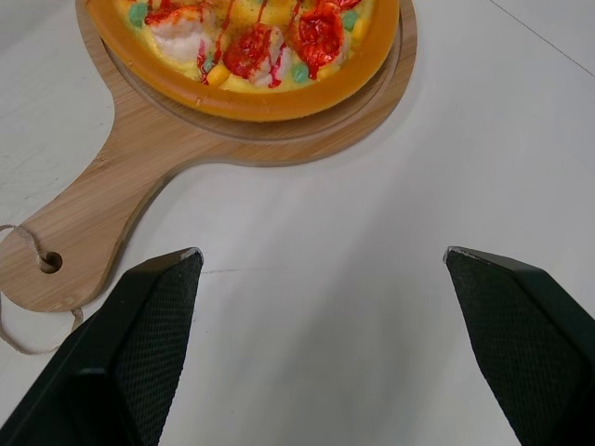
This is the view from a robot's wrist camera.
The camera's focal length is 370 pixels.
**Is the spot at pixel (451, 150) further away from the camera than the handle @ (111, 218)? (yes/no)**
yes

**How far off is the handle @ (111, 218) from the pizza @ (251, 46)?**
around 10.4 cm

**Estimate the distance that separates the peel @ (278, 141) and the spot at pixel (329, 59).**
around 4.8 cm

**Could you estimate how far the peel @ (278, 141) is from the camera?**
around 19.1 cm

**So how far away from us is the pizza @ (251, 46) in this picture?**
around 17.3 cm

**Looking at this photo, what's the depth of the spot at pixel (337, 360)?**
around 17.8 cm

